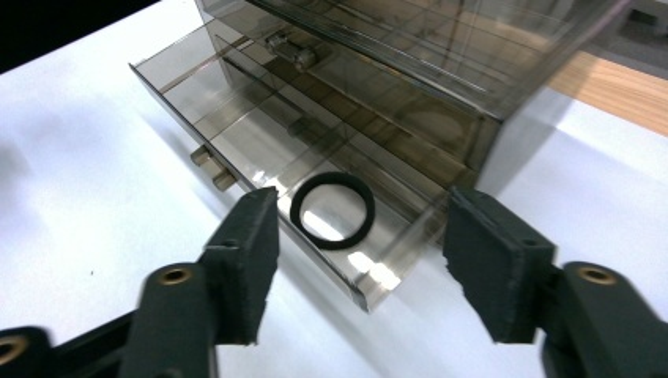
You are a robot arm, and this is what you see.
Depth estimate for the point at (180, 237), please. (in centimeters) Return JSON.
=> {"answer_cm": 22.7}
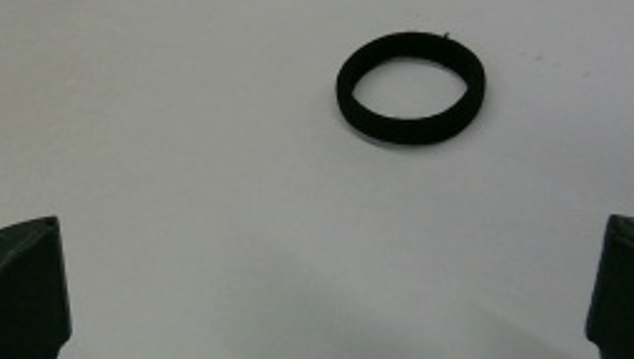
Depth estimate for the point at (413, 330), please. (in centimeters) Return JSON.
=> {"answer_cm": 12.6}
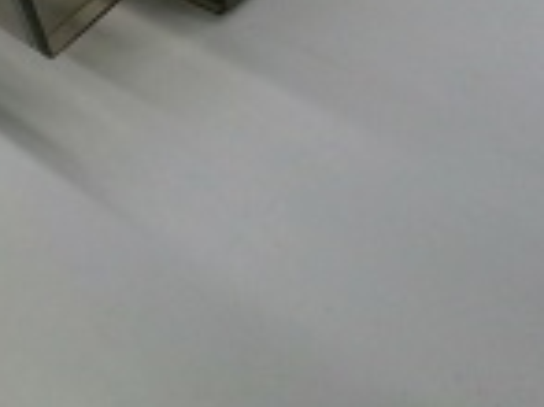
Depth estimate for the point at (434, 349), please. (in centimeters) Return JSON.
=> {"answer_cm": 19.5}
